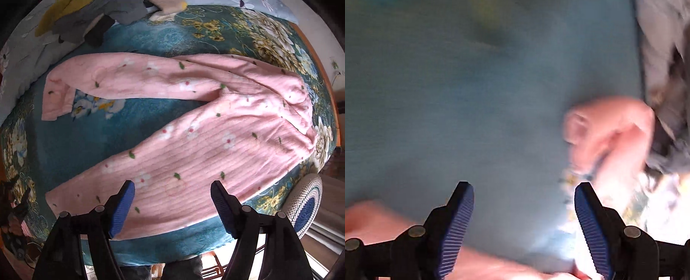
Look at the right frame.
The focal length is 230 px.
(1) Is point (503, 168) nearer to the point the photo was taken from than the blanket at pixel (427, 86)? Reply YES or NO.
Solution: NO
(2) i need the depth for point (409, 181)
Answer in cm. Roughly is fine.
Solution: 17 cm
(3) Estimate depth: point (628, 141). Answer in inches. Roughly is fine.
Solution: 13 in
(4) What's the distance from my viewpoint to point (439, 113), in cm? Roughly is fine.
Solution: 16 cm
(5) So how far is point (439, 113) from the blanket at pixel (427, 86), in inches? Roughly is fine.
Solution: 1 in
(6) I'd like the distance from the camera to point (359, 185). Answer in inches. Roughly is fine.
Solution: 5 in
